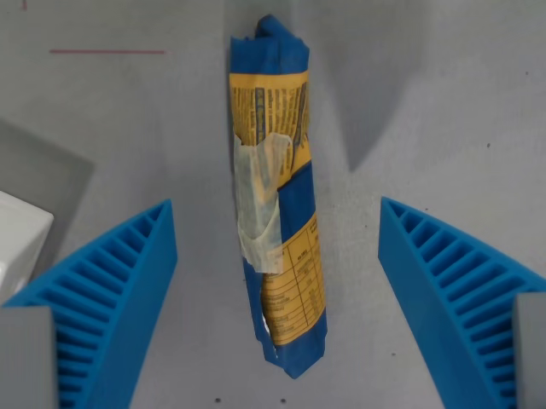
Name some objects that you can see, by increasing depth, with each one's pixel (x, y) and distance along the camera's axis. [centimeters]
blue yellow wrapped packet: [269, 73]; 17.6 cm
white box: [25, 227]; 22.0 cm

